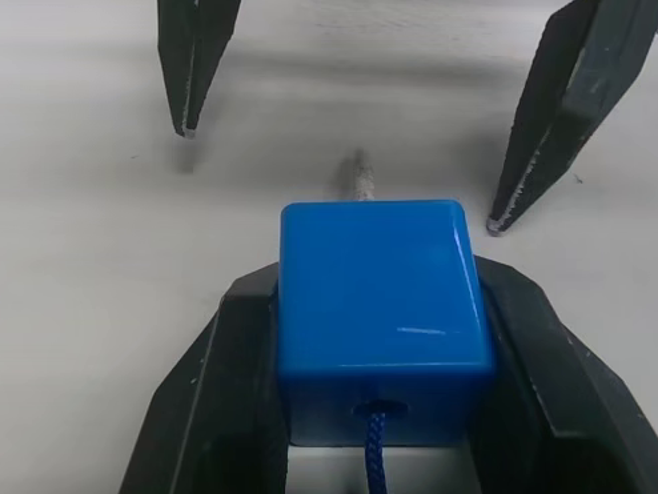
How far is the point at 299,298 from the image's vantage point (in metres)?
0.073

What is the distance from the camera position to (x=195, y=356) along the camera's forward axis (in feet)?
0.230

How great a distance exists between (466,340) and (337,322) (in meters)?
0.017

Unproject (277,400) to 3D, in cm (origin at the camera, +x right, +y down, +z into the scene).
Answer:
(-0.7, 2.0, 7.0)

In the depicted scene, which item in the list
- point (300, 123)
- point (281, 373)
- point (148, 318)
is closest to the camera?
point (281, 373)

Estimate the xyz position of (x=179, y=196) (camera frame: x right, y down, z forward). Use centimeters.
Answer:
(-3.4, -1.2, 11.9)

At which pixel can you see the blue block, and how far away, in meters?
(382, 308), 0.072 meters

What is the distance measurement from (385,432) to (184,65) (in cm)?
8.2

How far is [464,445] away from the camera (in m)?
0.085

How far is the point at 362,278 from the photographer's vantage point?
0.074 meters

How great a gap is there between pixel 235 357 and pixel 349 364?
14 mm

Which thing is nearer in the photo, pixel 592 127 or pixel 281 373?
pixel 281 373

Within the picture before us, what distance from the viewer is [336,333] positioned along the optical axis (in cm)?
7.0

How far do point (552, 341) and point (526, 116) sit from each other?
0.187ft

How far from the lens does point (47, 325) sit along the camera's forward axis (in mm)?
98

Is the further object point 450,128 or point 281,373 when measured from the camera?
point 450,128

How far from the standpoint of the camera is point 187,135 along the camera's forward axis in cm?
11.7

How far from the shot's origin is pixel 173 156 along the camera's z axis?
0.414ft
